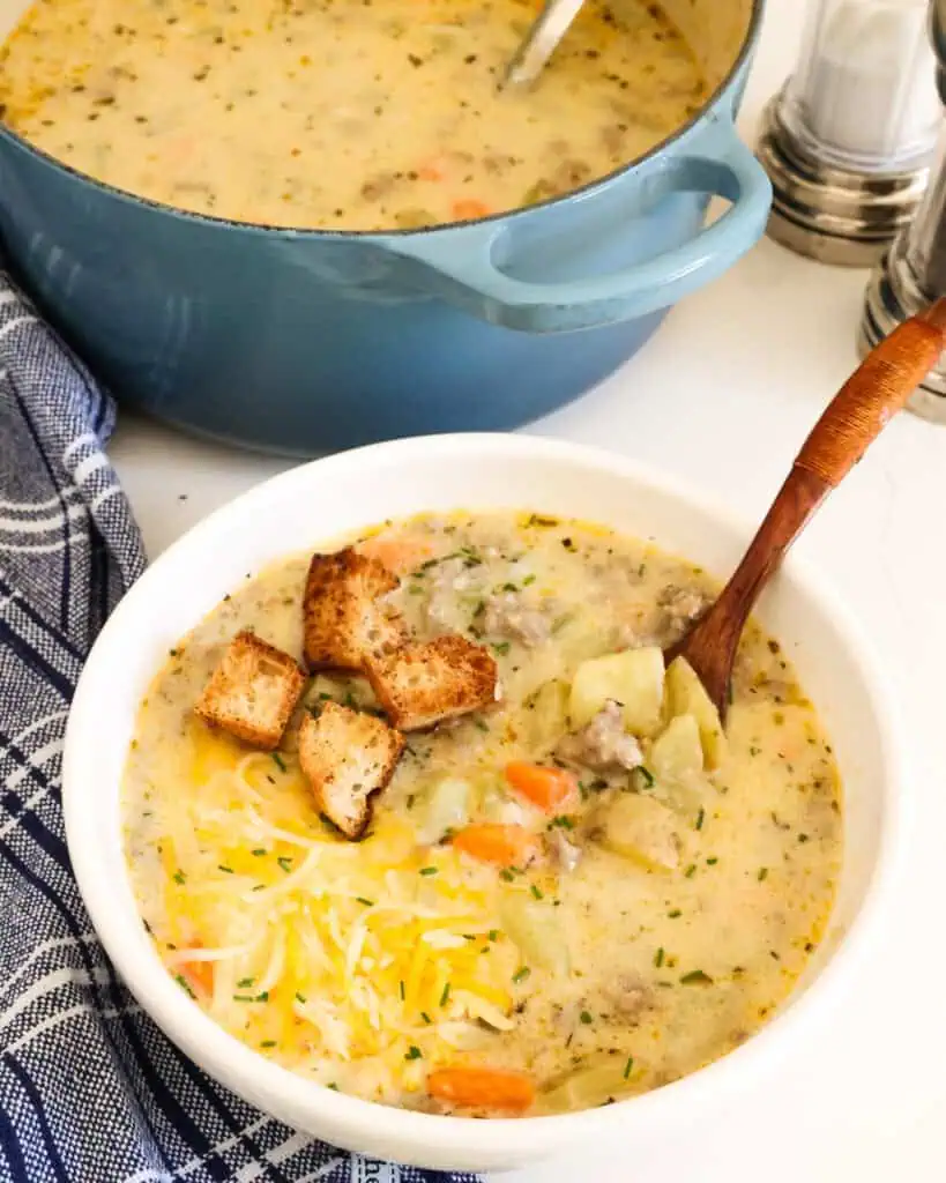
The estimated length of the potato chunk at (695,706) is 2.4 centimetres.
The maximum extent of the diced carrot at (483,1088) is roughly 2.1 centimetres.
The width across the bowl rim at (394,1120) works out to 16.3 centimetres.
To grasp the toasted crouton at (348,763), the gripper must open about 2.1 centimetres.
Measured from the camera, the potato chunk at (695,706) is 48.9 centimetres away.
The range from the camera to the toasted crouton at (348,763) is 47.6 centimetres.
